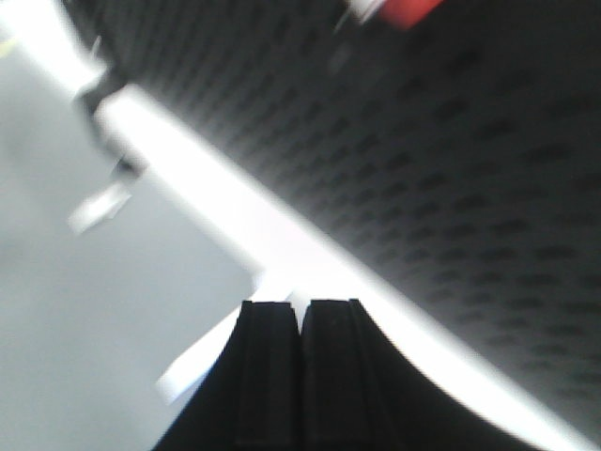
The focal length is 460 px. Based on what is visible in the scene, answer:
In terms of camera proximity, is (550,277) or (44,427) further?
(44,427)

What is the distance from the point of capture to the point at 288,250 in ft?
0.97

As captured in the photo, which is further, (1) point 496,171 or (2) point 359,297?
(2) point 359,297

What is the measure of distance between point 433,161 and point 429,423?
0.13m

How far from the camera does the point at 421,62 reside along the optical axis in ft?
0.54

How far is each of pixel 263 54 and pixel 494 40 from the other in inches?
4.62

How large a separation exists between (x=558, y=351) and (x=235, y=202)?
0.20 meters

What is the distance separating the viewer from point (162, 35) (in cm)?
29.9

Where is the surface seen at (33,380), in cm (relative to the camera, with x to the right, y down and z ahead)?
(-63.8, 40.5, 113.5)

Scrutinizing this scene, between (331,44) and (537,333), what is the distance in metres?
0.15

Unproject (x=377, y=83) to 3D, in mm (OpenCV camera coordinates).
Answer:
(30, -50, 184)

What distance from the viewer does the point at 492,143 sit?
0.533ft

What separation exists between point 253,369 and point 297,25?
0.515 ft

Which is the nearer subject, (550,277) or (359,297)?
(550,277)

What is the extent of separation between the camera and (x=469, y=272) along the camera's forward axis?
0.685 ft

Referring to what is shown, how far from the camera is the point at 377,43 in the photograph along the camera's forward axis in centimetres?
17.3

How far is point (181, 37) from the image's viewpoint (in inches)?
11.08

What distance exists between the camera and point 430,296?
0.783 feet

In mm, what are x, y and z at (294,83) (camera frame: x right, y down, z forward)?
(-2, -60, 221)

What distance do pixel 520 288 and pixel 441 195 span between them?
0.05 m

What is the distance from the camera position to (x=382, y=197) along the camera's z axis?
22.3 cm

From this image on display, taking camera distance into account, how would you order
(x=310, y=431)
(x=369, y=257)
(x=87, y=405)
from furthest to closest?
(x=87, y=405) → (x=369, y=257) → (x=310, y=431)

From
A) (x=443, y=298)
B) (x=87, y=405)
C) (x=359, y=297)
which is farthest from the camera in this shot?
(x=87, y=405)
